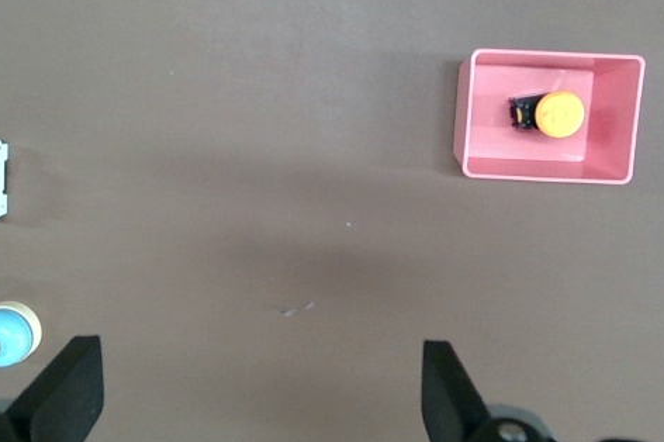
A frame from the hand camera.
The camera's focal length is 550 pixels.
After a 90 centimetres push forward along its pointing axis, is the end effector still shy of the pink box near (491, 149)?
No
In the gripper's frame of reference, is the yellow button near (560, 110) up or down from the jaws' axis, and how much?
You'd move 6.4 centimetres up.
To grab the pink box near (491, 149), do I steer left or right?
The pink box near (491, 149)? right.
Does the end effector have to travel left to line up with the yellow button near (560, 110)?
No
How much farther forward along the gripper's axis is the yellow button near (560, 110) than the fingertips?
28.7 centimetres more.
